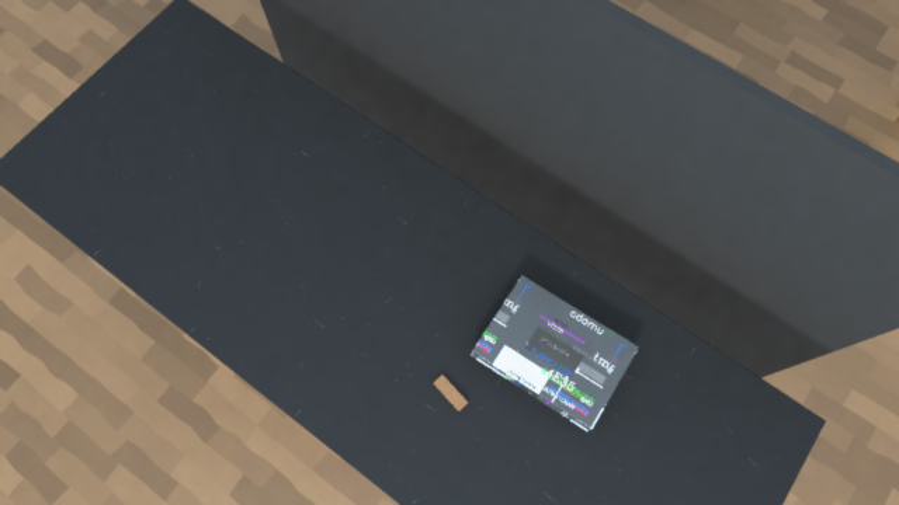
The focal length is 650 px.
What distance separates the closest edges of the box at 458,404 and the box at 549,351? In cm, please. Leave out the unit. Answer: 5.7
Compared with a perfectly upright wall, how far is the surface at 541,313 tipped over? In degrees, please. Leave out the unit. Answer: 90
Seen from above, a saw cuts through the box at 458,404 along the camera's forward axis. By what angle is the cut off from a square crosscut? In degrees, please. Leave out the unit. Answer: 47
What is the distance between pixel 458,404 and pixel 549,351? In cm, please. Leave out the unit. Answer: 17.2
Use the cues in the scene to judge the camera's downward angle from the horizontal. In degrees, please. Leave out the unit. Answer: 70
